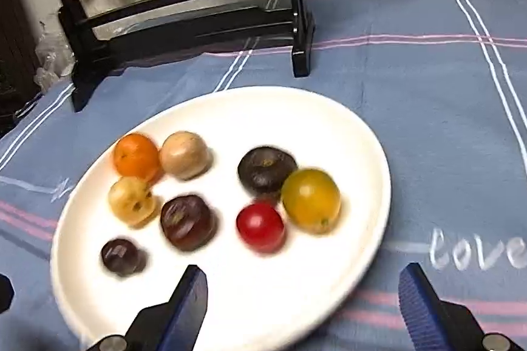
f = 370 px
Give me the width of the red tomato at (x=261, y=231), please. Measure in inches. Around 1.1 in, I'd say.
